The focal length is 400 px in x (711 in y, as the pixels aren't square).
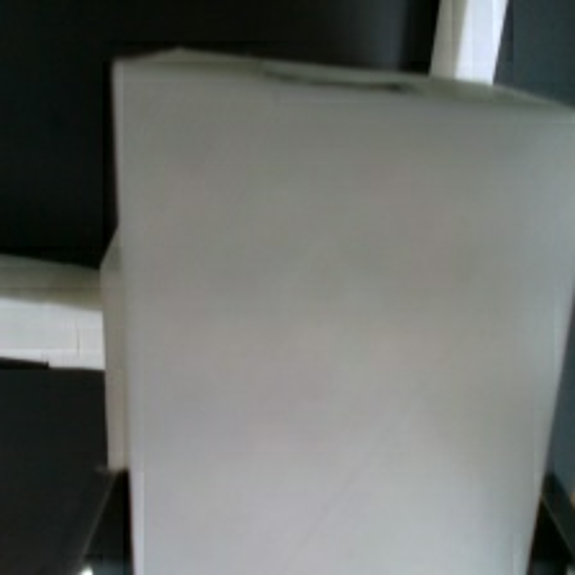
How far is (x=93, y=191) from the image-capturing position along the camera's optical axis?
22.9cm

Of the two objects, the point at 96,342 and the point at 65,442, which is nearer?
the point at 96,342

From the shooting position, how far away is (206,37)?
8.47 inches

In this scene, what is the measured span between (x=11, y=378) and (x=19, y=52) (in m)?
0.112

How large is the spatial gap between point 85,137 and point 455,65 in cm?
19.6

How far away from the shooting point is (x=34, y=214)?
228mm

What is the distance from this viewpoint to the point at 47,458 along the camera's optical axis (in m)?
0.263

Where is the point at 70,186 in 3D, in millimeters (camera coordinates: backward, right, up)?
(-227, -123, 30)

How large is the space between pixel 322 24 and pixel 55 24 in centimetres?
13.8

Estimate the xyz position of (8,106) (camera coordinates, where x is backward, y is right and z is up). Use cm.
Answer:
(-21.4, -14.9, 5.3)

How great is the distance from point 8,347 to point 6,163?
0.185ft

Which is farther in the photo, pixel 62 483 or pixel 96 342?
pixel 62 483

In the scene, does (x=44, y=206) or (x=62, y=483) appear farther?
(x=62, y=483)

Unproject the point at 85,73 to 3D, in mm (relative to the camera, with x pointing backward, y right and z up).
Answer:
(-214, -108, 62)

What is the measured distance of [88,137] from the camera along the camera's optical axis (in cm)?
22.2

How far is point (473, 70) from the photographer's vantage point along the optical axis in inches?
7.99

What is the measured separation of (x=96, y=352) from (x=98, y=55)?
0.291 feet

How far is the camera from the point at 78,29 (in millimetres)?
209

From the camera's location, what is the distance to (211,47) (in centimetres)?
21.7

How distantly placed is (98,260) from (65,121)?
47mm

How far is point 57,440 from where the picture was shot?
26.1 cm
